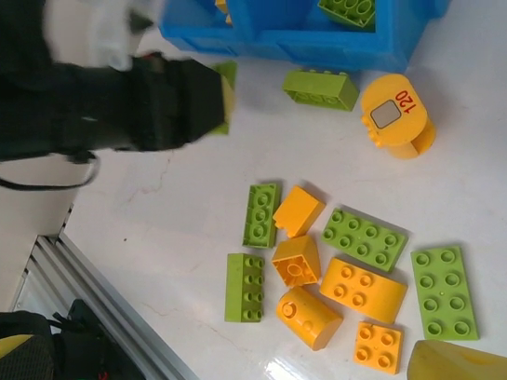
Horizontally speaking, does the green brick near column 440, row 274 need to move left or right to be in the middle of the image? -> left
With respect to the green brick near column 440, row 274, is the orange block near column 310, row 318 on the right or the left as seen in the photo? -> left
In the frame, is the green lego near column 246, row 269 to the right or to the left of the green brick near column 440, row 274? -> left
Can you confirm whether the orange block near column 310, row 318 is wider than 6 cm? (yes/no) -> no
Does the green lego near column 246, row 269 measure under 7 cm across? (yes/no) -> yes
